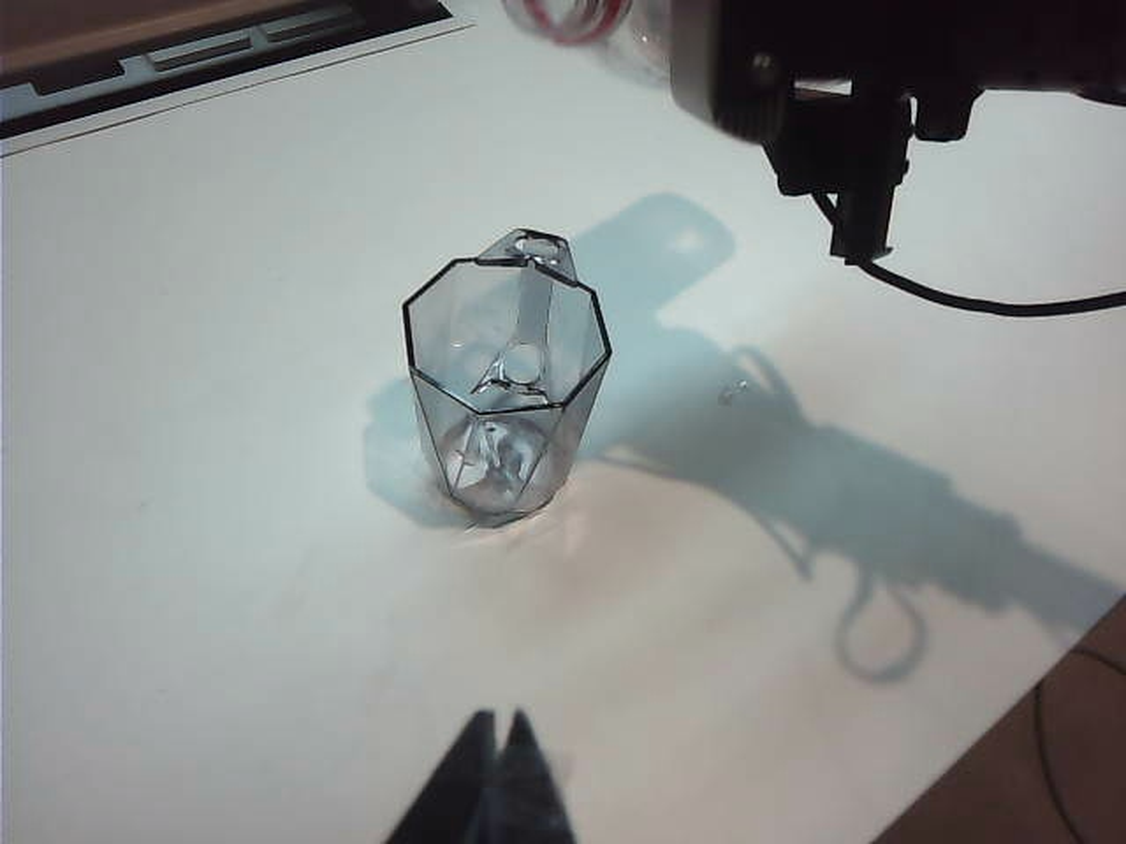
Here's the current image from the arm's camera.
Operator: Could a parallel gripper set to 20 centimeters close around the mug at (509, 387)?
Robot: yes
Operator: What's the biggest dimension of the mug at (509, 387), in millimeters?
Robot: 117 millimeters
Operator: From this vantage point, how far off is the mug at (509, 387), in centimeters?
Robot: 39.2 centimeters
